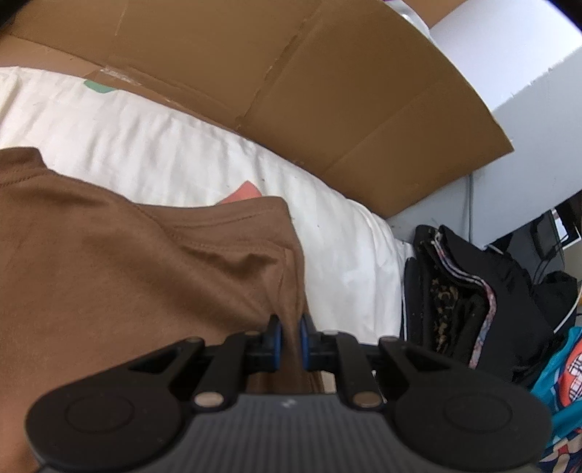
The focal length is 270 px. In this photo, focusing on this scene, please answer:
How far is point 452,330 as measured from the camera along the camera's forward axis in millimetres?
230

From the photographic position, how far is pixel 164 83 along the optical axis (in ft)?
0.827

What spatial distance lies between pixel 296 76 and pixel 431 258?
0.255m

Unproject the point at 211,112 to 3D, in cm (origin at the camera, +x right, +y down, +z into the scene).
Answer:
(-9.3, -16.9, 27.9)

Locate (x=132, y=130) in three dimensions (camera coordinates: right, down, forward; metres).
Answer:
(-0.150, -0.119, 0.204)

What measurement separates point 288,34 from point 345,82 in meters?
0.076

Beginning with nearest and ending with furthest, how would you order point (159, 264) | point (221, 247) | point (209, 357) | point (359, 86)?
point (209, 357), point (159, 264), point (221, 247), point (359, 86)

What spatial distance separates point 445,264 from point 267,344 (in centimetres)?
24.5

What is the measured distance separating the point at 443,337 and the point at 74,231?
33.4 cm

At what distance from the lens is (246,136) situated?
300 millimetres

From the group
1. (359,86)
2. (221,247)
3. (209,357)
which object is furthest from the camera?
(359,86)

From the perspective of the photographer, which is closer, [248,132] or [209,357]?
[209,357]

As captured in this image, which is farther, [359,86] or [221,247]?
[359,86]

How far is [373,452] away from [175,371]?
0.056 m

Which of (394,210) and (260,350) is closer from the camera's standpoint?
(260,350)

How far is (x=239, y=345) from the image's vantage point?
90 millimetres

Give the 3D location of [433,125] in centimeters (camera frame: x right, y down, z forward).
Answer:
(14.4, -13.0, 22.0)

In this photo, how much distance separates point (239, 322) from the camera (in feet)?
0.510

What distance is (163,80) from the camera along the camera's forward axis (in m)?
0.252

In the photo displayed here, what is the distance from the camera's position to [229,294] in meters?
0.154

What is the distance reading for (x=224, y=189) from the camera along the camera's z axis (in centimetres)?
23.5

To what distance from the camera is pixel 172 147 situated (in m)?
0.224

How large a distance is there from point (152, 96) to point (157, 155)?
111 mm
